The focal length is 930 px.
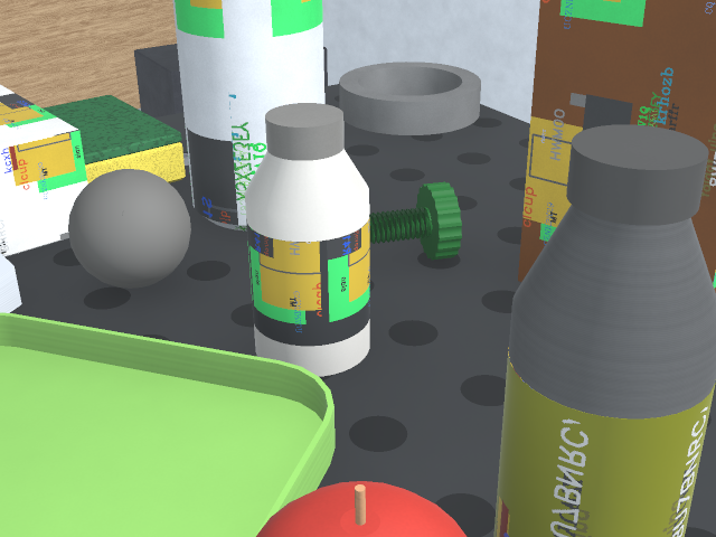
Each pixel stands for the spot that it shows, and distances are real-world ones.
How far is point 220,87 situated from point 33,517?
239mm

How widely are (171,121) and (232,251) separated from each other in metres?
0.224

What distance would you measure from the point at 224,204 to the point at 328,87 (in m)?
0.278

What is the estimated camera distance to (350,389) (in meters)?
0.373

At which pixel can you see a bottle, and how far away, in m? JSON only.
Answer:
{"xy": [309, 243], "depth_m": 0.353}

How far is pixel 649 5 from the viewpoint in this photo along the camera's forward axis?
0.362 meters

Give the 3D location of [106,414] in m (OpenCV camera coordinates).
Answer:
(-0.096, 0.056, 0.354)

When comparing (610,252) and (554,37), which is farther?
(554,37)

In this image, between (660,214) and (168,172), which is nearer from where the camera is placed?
(660,214)

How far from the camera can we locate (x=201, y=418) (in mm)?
351

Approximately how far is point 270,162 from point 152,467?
12.0 cm

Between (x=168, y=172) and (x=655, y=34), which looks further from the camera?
(x=168, y=172)

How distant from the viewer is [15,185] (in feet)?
1.542

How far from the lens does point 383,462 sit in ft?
1.091

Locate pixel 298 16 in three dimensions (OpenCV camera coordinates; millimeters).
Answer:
(-30, -124, 459)

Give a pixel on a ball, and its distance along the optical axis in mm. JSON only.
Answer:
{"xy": [129, 228], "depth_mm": 416}

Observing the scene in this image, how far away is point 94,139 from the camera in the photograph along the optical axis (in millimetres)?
551

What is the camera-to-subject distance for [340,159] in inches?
14.02

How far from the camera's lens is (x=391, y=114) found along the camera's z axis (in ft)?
2.094
